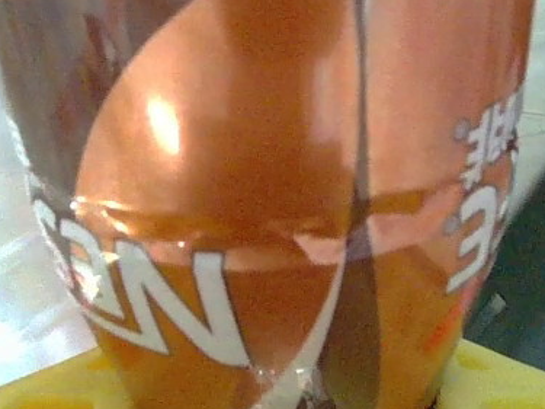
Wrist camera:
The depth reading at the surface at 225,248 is five centimetres.
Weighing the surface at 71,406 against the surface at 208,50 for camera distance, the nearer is the surface at 208,50.
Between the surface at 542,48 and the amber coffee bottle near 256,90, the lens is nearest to the amber coffee bottle near 256,90.
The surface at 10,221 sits seventeen centimetres from the camera.
